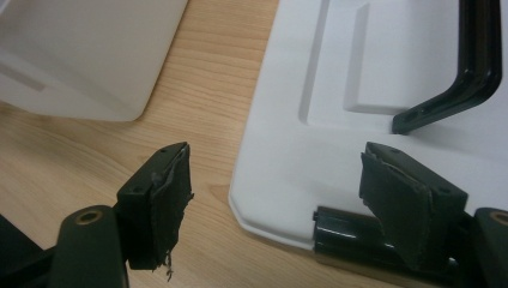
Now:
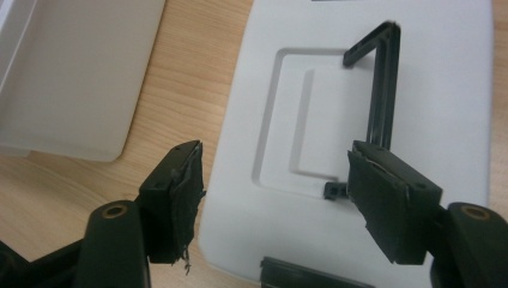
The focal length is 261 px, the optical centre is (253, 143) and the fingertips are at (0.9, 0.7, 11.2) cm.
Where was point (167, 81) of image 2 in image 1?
[197, 42]
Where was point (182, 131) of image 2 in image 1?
[212, 88]
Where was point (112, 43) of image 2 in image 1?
out of view
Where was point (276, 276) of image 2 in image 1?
[336, 227]
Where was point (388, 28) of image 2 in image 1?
out of view
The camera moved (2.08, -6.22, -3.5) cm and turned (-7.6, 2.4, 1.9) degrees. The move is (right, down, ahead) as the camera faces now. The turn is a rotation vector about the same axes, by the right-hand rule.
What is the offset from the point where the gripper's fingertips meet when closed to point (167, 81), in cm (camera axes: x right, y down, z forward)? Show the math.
In image 1: (197, 42)
Lens distortion: small
Without the rotation = (197, 42) rotated by (7.6, -2.4, -1.9) degrees = (177, 1)
Disparity in y = 1 - 81 = -80 px
Pixels from centre = 1 - 143 = -142 px
Depth = (focal length * move down - pixels from centre * move ahead) / disparity = (261 * (-6.22) - (-142) * (-3.5)) / (-80) = (-1623.42 - 497) / (-80) = -2120.42 / (-80) = 26.5 cm
Right of the camera = (x - centre x) * depth / focal length = (167 - 253) * 26.5 / 261 = -8.7 cm
Down from the camera = (y - centre y) * depth / focal length = (81 - 143) * 26.5 / 261 = -6.3 cm
From the fingertips = (right, down, depth) - fingertips = (-8.7, -6.3, 26.5) - (0.9, 0.7, 11.2) = (-9.6, -7.0, 15.3) cm
Would the fingertips close on that exact spot? no
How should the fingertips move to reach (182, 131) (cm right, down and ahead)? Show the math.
In image 1: (212, 88)
Lens distortion: small
Without the rotation = (212, 88) rotated by (7.6, -2.4, -1.9) degrees = (196, 52)
Disparity in y = 52 - 131 = -79 px
Pixels from centre = 52 - 143 = -91 px
Depth = (focal length * move down - pixels from centre * move ahead) / disparity = (261 * (-6.22) - (-91) * (-3.5)) / (-79) = (-1623.42 - 318.5) / (-79) = -1941.92 / (-79) = 24.6 cm
Right of the camera = (x - centre x) * depth / focal length = (182 - 253) * 24.6 / 261 = -6.7 cm
Down from the camera = (y - centre y) * depth / focal length = (131 - 143) * 24.6 / 261 = -1.1 cm
From the fingertips = (right, down, depth) - fingertips = (-6.7, -1.1, 24.6) - (0.9, 0.7, 11.2) = (-7.6, -1.8, 13.4) cm
Would the fingertips close on that exact spot? no
